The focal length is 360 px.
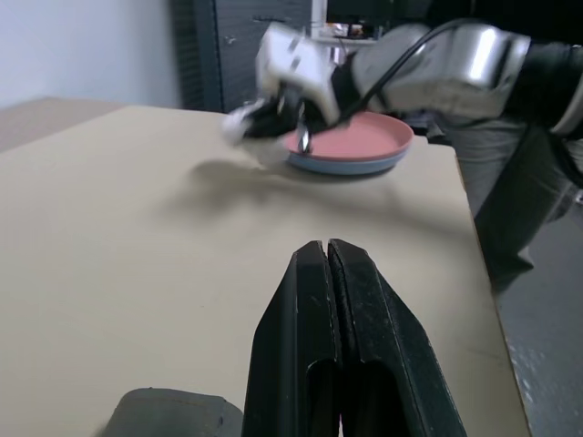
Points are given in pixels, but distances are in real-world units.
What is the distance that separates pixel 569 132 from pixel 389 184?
0.577ft

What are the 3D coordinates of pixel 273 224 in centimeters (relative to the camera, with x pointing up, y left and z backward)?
(-0.4, 1.7, -33.5)

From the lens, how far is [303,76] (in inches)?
11.93

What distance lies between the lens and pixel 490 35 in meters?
0.27

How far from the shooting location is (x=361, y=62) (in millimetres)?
311

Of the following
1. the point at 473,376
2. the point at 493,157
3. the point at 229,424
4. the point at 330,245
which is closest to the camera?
the point at 330,245

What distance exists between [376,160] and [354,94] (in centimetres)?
11.2

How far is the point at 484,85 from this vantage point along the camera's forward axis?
270 mm

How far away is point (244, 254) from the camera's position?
295 millimetres

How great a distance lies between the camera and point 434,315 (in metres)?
0.25

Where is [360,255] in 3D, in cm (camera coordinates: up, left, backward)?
(-0.8, -1.5, -8.1)

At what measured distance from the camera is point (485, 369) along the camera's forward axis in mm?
214

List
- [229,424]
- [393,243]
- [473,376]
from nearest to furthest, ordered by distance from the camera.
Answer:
[229,424] → [473,376] → [393,243]

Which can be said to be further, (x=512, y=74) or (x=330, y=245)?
(x=512, y=74)

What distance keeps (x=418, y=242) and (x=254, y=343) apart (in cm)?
27.9

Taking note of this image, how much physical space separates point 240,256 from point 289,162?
0.582 feet

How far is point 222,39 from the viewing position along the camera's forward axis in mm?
1020

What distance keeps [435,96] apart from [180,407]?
28.3 cm

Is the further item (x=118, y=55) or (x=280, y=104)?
(x=118, y=55)

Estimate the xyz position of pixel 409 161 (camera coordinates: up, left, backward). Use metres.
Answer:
(0.078, -0.155, -0.473)

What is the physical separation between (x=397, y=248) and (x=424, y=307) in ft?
0.22

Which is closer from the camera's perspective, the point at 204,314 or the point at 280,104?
the point at 204,314

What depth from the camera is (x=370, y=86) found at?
1.008 ft
